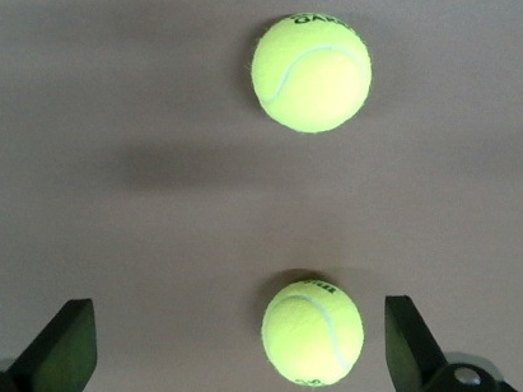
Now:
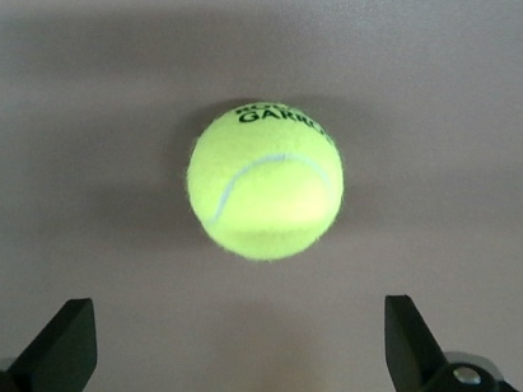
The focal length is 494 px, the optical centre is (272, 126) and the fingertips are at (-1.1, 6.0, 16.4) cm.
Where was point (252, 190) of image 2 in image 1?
[306, 71]
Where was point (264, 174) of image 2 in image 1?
[315, 60]
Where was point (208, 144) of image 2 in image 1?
[270, 40]
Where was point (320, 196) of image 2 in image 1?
[355, 77]
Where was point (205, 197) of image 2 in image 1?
[268, 79]
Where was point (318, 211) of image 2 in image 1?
[354, 90]
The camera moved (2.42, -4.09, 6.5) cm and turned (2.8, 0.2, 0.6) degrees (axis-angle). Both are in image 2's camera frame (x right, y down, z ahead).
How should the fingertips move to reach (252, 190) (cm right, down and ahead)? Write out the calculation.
In image 1: (306, 71)
Lens distortion: small
Without the rotation = (306, 71) rotated by (-2.8, -0.2, -0.6) degrees = (304, 95)
Disparity in y = 95 − 190 = -95 px
Pixels from centre = 95 − 126 = -31 px
Depth = (focal length × move down − pixels from centre × move ahead) / disparity = (494 × (-4.09) − (-31) × 6.5) / (-95) = (-2020.46 − (-201.5)) / (-95) = -1818.96 / (-95) = 19.1 cm
Right of the camera = (x − centre x) × depth / focal length = (252 − 272) × 19.1 / 494 = -0.8 cm
Down from the camera = (y − centre y) × depth / focal length = (190 − 126) × 19.1 / 494 = 2.5 cm
From the fingertips = (right, down, depth) − fingertips = (-0.8, 2.5, 19.1) − (-1.1, 6.0, 16.4) = (0.3, -3.5, 2.7) cm
Is that point where the fingertips would close? no
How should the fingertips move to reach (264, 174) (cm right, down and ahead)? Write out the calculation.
In image 1: (315, 60)
Lens distortion: small
Without the rotation = (315, 60) rotated by (-2.8, -0.2, -0.6) degrees = (312, 84)
Disparity in y = 84 − 174 = -90 px
Pixels from centre = 84 − 126 = -42 px
Depth = (focal length × move down − pixels from centre × move ahead) / disparity = (494 × (-4.09) − (-42) × 6.5) / (-90) = (-2020.46 − (-273)) / (-90) = -1747.46 / (-90) = 19.4 cm
Right of the camera = (x − centre x) × depth / focal length = (264 − 272) × 19.4 / 494 = -0.3 cm
Down from the camera = (y − centre y) × depth / focal length = (174 − 126) × 19.4 / 494 = 1.9 cm
From the fingertips = (right, down, depth) − fingertips = (-0.3, 1.9, 19.4) − (-1.1, 6.0, 16.4) = (0.8, -4.1, 3.0) cm
Is that point where the fingertips would close? no
